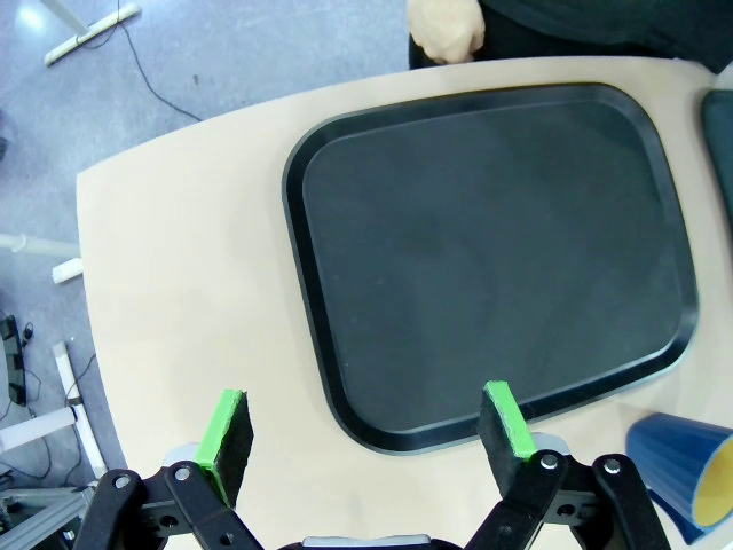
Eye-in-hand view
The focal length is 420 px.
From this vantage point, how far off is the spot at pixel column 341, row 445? 31.0 cm.
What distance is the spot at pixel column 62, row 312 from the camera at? 119.8 cm.
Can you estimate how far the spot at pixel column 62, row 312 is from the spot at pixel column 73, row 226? 31.2 cm.
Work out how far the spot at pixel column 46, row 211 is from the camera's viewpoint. 124.1 cm.
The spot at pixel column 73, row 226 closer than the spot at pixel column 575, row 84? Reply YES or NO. NO.
